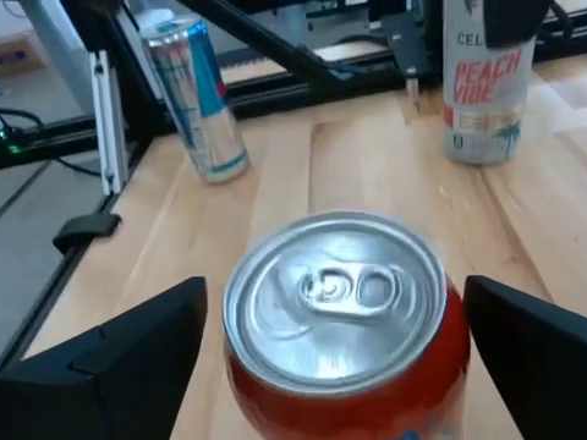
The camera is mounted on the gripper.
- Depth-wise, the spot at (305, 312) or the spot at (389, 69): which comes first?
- the spot at (305, 312)
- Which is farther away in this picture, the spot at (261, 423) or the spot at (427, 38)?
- the spot at (427, 38)
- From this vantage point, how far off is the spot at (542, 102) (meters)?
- about 0.35 m
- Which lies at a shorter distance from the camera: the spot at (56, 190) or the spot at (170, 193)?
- the spot at (170, 193)
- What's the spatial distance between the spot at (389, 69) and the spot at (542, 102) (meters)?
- about 0.15 m
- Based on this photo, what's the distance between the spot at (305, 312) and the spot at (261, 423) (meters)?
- about 0.03 m
